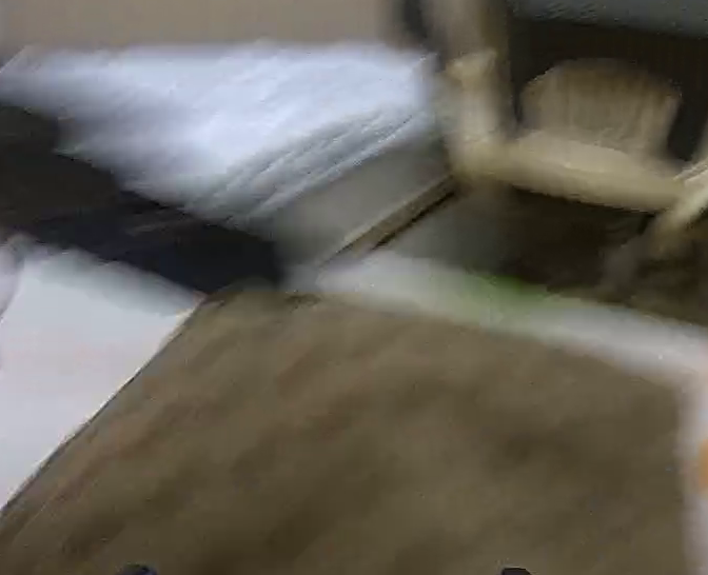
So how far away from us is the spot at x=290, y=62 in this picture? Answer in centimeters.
about 141.8 centimeters
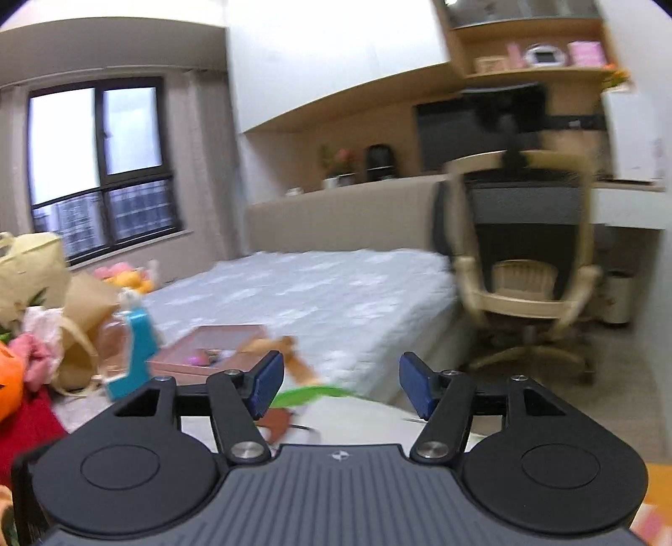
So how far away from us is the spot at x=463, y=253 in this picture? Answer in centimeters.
about 100.1 centimeters
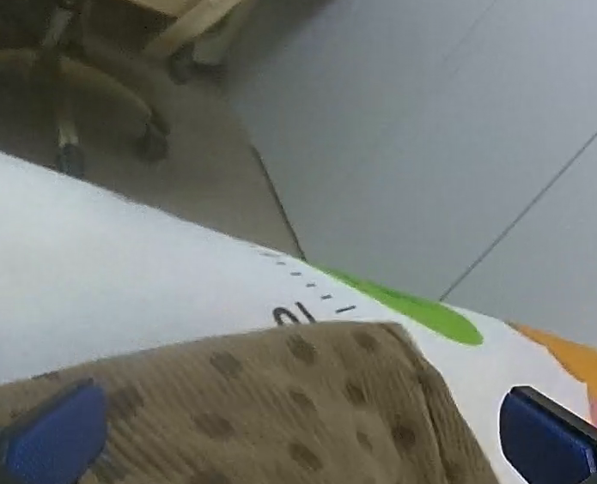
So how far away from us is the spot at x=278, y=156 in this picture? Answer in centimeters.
about 159.4 centimeters
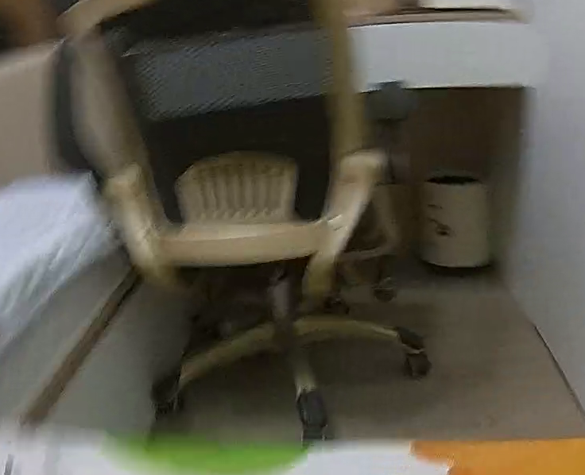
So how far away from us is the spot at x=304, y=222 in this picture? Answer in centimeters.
about 100.2 centimeters
